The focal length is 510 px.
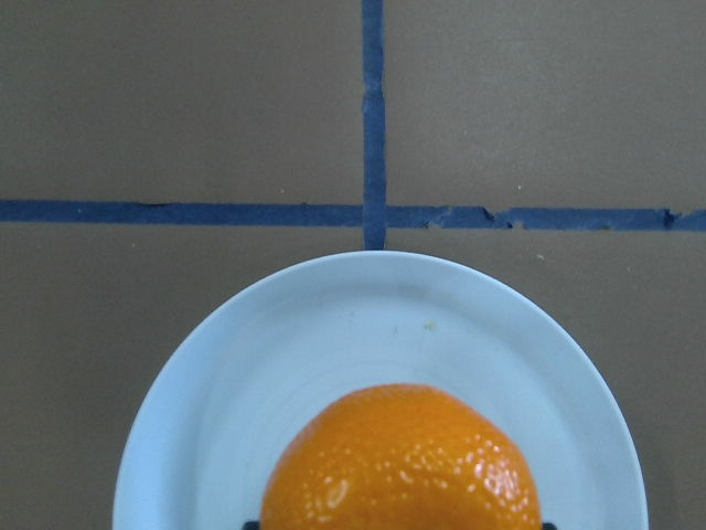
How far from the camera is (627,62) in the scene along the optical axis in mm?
232

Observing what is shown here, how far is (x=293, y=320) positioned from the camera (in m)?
0.201

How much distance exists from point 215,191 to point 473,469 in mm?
148

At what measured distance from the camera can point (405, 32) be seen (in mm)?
233

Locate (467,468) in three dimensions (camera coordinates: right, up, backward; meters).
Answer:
(0.034, -0.062, -0.154)

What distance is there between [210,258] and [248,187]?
0.035 meters

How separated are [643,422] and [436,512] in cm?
11.0

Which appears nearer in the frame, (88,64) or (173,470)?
(173,470)

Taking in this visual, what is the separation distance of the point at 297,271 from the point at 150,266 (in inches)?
2.60

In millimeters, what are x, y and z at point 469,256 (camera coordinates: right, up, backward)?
(49, 3, -216)

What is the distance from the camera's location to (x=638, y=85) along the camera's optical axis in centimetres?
23.0

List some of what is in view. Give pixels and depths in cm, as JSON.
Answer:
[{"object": "orange", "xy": [404, 464], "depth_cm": 15.1}, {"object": "plate", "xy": [330, 331], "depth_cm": 20.3}]

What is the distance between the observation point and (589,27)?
0.769 feet

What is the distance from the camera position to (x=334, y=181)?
22.0cm

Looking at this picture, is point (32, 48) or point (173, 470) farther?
point (32, 48)

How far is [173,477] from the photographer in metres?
0.192

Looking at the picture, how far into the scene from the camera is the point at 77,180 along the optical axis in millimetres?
219
